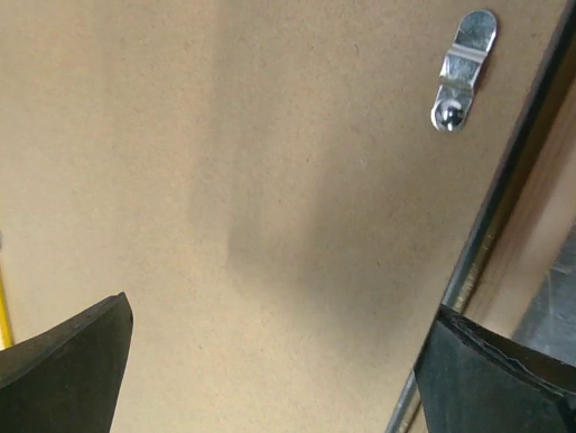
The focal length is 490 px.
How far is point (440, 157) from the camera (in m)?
0.15
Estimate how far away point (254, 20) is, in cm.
17.1
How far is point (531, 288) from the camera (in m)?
0.15
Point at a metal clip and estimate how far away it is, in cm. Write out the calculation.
Pixel: (464, 61)
Opposite edges: (442, 62), (477, 75)
Size in the image = sqrt((477 - 442)^2 + (75 - 62)^2) = 37 px
True size ≈ 1.0 cm
Distance from the camera = focal length * true size / size in the image = 490 * 1.0 / 37 = 13.2 cm
